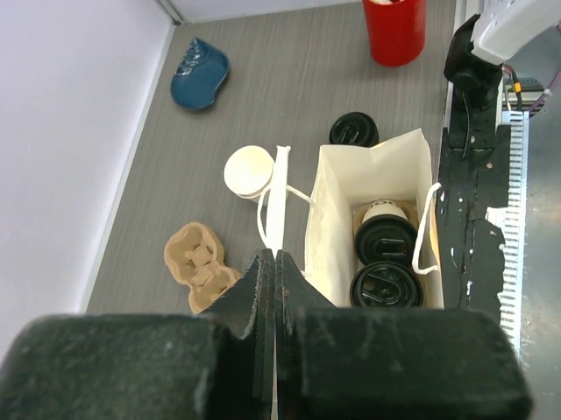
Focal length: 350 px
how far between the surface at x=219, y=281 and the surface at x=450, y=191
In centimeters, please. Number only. 43
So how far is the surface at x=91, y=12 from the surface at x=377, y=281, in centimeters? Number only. 84
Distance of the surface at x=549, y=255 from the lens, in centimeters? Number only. 50
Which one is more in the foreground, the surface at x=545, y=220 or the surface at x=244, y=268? surface at x=545, y=220
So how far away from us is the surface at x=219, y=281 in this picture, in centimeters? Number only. 63
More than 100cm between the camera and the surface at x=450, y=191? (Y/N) N
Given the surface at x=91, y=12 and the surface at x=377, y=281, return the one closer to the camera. surface at x=377, y=281
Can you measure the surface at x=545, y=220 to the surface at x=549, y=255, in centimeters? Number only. 5
